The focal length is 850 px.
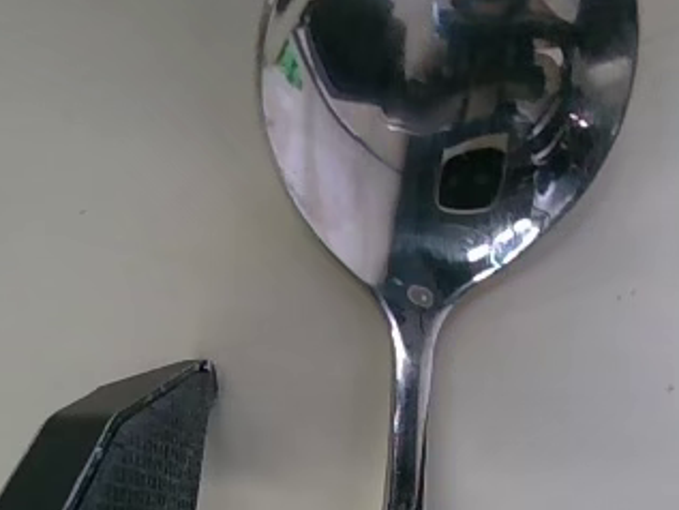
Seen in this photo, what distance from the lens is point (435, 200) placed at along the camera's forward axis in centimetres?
10.0

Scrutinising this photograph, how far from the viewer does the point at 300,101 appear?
0.324 ft

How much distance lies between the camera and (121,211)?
10.5 cm

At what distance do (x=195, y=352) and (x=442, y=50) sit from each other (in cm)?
4.6

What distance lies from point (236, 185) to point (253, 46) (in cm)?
1.8

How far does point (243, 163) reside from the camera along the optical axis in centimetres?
10.8

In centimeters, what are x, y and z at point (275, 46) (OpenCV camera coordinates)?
(-0.7, -2.3, 9.8)

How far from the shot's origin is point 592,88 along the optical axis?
0.329ft

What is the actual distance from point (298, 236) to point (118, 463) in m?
0.042

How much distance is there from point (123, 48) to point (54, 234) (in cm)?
2.4

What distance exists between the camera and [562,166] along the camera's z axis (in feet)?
0.331

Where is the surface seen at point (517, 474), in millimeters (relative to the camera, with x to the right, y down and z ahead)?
(23, 28, 106)

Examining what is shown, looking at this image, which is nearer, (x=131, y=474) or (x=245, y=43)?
(x=131, y=474)

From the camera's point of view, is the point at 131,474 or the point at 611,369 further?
the point at 611,369

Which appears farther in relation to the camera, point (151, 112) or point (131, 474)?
point (151, 112)

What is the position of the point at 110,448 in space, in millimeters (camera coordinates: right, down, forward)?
(-20, 17, 73)

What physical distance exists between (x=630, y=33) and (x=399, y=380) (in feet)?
0.162

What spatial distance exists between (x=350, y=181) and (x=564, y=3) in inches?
1.25

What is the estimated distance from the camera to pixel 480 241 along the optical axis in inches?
3.91

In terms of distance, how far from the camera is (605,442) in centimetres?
10.8

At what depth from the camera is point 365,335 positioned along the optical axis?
106 mm
